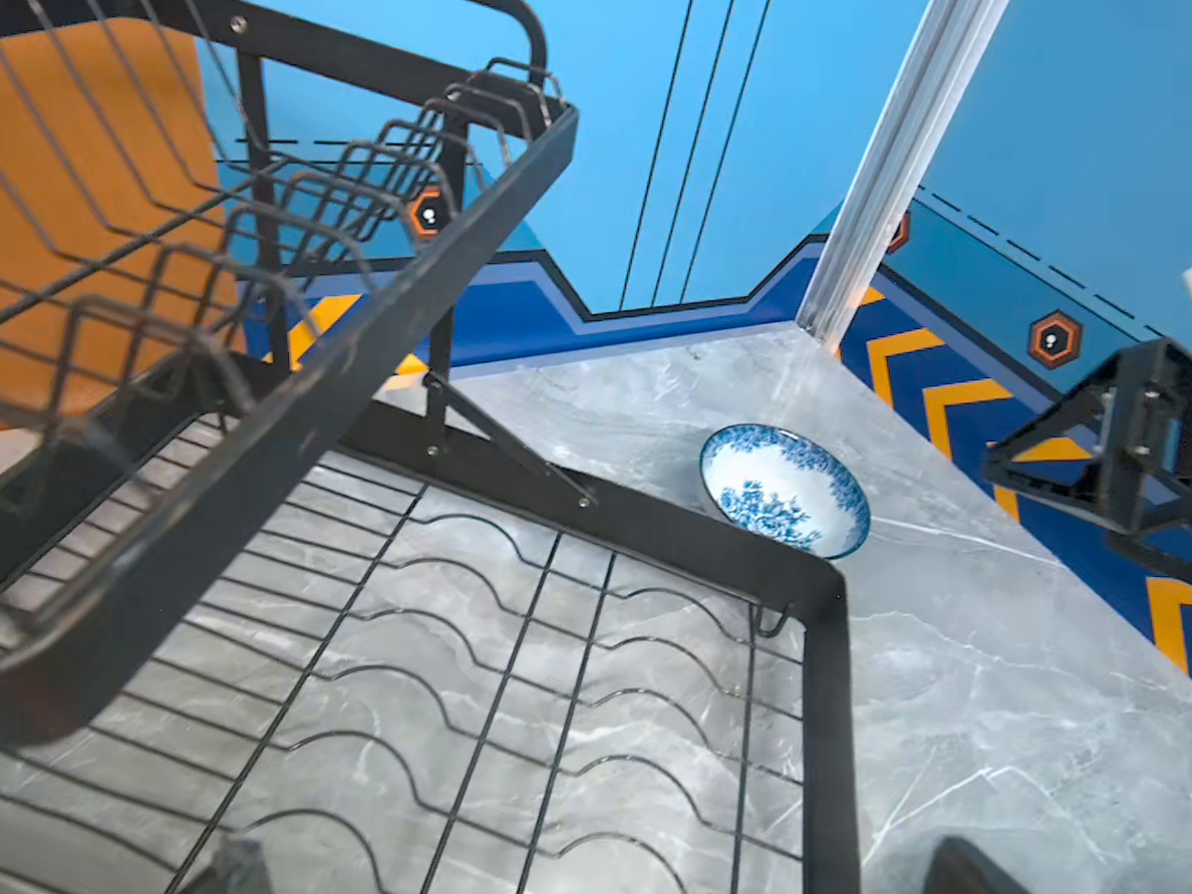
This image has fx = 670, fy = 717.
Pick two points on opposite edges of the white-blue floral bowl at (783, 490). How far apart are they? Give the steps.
Physical span ≈ 12.0 cm
Opposite edges: (701, 456), (870, 517)
Span in pixels = √((870 - 701)² + (517 - 456)²) = 180 px
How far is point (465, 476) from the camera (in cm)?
42.3
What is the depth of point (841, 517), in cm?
46.9
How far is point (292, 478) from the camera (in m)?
0.12
